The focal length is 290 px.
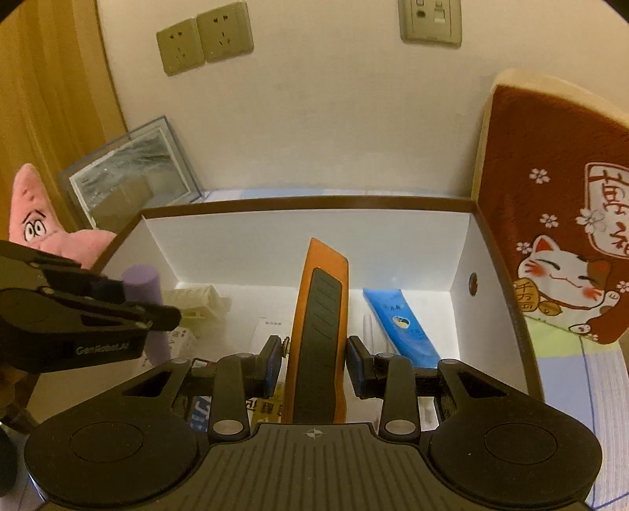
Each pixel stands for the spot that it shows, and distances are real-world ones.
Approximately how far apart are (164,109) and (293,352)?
51.4 cm

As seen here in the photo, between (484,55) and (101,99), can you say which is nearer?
(484,55)

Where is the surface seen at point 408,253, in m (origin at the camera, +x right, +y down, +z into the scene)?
(0.091, -0.017, 0.269)

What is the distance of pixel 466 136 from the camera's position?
14.35 inches

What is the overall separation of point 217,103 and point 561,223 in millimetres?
495

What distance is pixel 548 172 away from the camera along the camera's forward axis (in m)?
0.17

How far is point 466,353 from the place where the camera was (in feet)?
0.75

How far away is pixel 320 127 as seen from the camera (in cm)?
41.4

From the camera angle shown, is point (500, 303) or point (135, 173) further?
point (135, 173)

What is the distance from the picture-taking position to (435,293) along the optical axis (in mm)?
299

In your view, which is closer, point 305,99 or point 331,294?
point 331,294

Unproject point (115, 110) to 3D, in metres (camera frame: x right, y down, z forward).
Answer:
(-0.389, -0.316, 0.416)

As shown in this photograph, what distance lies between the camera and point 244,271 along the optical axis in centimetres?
32.5

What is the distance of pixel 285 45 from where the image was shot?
1.082 ft

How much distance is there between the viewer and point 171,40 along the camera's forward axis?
1.084 ft

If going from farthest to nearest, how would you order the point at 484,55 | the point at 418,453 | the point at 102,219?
the point at 102,219, the point at 484,55, the point at 418,453

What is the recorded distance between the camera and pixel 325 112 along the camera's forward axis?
39.5cm

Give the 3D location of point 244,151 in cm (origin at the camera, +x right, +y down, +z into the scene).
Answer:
(-11.7, -20.5, 46.7)

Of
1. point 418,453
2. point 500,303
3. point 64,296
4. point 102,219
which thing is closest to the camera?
point 418,453

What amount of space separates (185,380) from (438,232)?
23.5 centimetres

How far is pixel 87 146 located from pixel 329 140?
43.3cm

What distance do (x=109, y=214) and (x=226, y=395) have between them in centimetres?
48.1

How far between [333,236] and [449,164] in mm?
273
